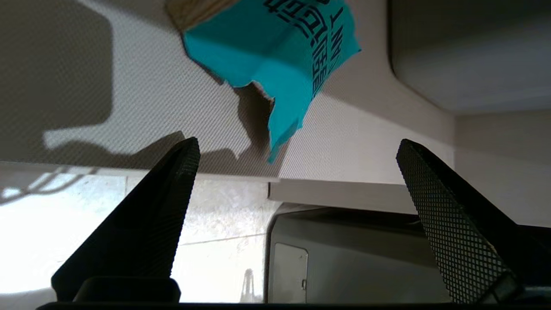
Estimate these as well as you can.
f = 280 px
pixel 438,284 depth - 43.8 cm
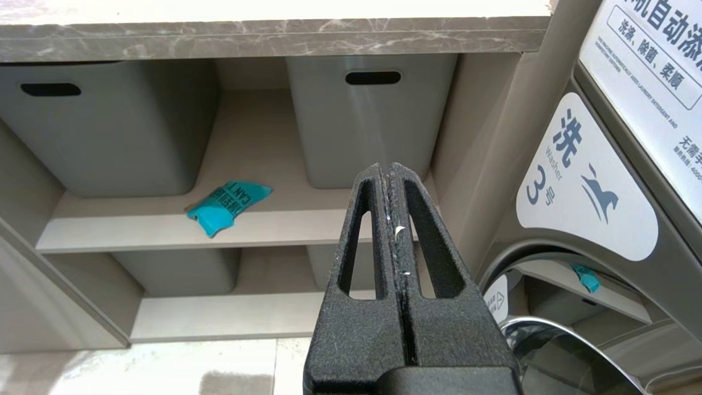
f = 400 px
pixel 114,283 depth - 92.3 cm
